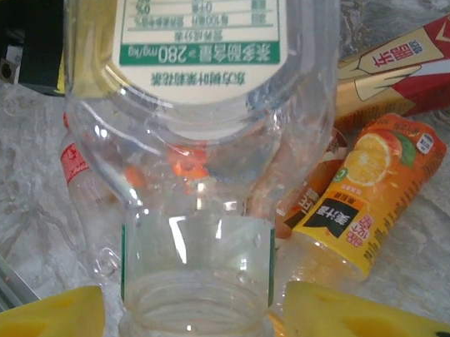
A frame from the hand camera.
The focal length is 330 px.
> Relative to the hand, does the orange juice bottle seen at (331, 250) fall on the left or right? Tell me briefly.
right
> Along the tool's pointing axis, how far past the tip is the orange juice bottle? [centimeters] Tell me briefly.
11.8 centimetres ahead.
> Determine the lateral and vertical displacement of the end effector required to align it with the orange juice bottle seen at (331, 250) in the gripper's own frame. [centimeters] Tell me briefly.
Go 10.1 centimetres right and 7.5 centimetres down.
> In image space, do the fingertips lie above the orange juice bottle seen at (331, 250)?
No.
